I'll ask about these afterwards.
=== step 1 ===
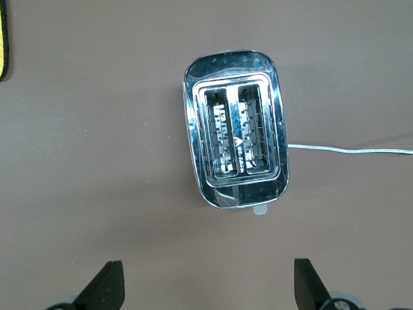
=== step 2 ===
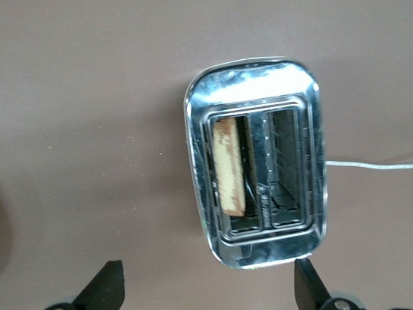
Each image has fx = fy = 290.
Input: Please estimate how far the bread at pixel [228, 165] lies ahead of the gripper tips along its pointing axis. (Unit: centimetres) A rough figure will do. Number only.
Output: 16
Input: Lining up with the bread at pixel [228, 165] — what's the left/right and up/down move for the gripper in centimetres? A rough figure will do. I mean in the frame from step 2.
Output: 1 right, 3 up
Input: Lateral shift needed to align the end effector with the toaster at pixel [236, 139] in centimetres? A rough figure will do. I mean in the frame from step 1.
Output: 3 right
